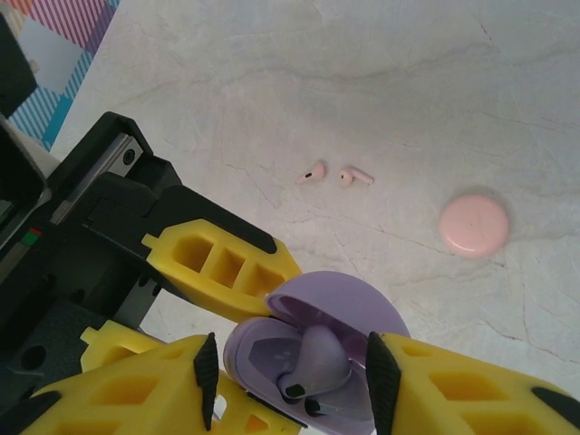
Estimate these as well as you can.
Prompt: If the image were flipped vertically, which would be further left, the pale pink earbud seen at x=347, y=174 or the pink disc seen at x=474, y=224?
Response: the pale pink earbud

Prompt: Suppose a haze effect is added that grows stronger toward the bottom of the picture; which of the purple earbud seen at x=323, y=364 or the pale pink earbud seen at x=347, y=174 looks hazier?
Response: the purple earbud

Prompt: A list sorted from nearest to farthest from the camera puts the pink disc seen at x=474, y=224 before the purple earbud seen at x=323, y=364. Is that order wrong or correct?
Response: wrong

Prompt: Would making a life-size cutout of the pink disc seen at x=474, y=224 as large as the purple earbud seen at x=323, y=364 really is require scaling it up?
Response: no

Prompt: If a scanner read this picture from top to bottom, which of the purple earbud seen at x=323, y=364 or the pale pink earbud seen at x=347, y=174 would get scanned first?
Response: the pale pink earbud

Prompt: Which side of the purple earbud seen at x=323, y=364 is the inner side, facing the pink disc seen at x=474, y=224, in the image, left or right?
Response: right

